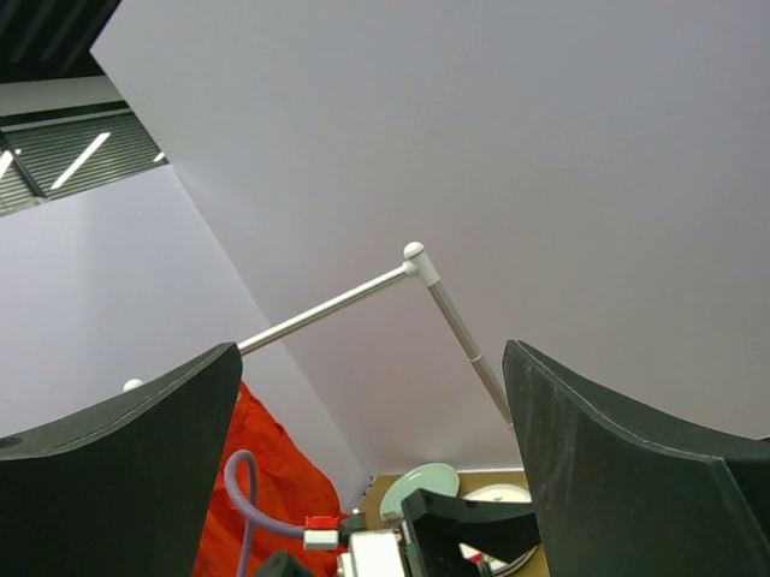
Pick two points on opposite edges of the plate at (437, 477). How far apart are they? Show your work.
Real size: about 19.4 cm
Edge pixels: (381, 506), (456, 472)
Size in the image = sqrt((456 - 381)^2 + (506 - 472)^2) = 82 px
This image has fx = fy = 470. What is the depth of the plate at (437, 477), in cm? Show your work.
Depth = focal length * real size / size in the image = 470 * 19.4 / 82 = 111.2 cm
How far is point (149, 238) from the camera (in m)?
0.984
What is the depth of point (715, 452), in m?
0.061
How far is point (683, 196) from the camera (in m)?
0.645
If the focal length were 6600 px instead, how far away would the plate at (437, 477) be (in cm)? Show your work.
Depth = focal length * real size / size in the image = 6600 * 19.4 / 82 = 1561.5 cm
